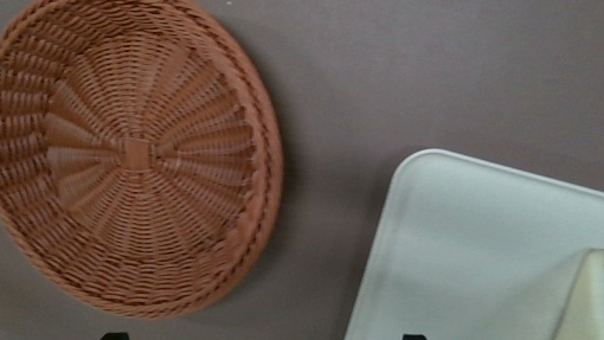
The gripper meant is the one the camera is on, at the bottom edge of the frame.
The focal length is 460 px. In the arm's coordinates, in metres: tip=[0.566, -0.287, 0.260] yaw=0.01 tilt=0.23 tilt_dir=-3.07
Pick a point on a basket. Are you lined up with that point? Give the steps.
Basket: pixel (129, 145)
Spot straight below the gripper: (352, 200)
Offset right in the image ≈ -0.210 m
Offset up in the image ≈ 0.049 m
Image right, in the arm's axes = (cos(yaw), sin(yaw)) = (cos(0.01), sin(0.01)) = (1.000, 0.010)
Image up, in the arm's axes = (-sin(yaw), cos(yaw)) = (-0.010, 1.000)
Move = offset right × image right + offset up × image up = -0.210 × (1.000, 0.010) + 0.049 × (-0.010, 1.000) = (-0.210, 0.047) m
Goal = tip + move = (0.566, -0.287) + (-0.210, 0.047) = (0.356, -0.240) m
Length of the move = √((-0.210)² + 0.047²) = 0.215 m
Lined up (within 0.02 m)? 0.215 ≥ 0.02, so no
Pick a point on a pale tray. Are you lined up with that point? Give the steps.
Pale tray: pixel (454, 257)
Spot straight below the gripper: (352, 200)
Offset right in the image ≈ 0.089 m
Offset up in the image ≈ -0.049 m
Image right, in the arm's axes = (cos(yaw), sin(yaw)) = (cos(0.01), sin(0.01)) = (1.000, 0.010)
Image up, in the arm's axes = (-sin(yaw), cos(yaw)) = (-0.010, 1.000)
Move = offset right × image right + offset up × image up = 0.089 × (1.000, 0.010) + (-0.049) × (-0.010, 1.000) = (0.089, -0.048) m
Goal = tip + move = (0.566, -0.287) + (0.089, -0.048) = (0.655, -0.335) m
Length of the move = √(0.089² + (-0.048)²) = 0.101 m
Lined up (within 0.02 m)? 0.101 ≥ 0.02, so no
